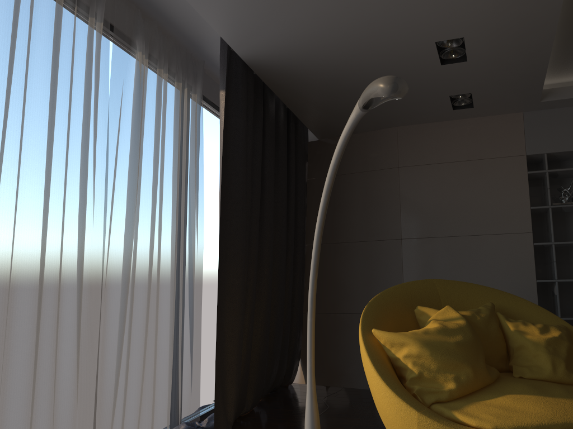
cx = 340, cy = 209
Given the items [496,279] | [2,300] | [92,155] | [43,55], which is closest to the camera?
[2,300]

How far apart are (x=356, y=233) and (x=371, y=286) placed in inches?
21.4

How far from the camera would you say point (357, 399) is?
4220 mm

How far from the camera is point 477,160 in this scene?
454cm

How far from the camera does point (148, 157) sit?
10.1ft

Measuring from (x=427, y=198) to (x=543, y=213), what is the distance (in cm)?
110

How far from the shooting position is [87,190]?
2456mm

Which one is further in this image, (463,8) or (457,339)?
(463,8)

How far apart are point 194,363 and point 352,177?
2348 millimetres

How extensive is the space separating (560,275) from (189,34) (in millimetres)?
3724

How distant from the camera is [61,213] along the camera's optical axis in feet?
7.65

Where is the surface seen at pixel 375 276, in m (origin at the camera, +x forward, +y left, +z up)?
(4.72, -0.34, -0.64)

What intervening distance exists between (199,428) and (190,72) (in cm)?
251

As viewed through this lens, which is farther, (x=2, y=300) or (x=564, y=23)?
(x=564, y=23)

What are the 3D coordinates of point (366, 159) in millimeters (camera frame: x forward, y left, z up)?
(4921, -262, 502)

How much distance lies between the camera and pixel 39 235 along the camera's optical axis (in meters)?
2.17

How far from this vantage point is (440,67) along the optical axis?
3.51 metres

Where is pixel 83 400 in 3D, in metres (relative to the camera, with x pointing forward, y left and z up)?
(2.43, 1.27, -0.94)

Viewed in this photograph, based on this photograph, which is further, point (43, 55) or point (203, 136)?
point (203, 136)

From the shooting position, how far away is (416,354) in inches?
95.8

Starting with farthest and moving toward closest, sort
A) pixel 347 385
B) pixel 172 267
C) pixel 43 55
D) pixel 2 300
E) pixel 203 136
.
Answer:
1. pixel 347 385
2. pixel 203 136
3. pixel 172 267
4. pixel 43 55
5. pixel 2 300

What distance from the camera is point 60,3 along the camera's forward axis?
7.74 feet

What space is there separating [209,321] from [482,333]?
2.15 m
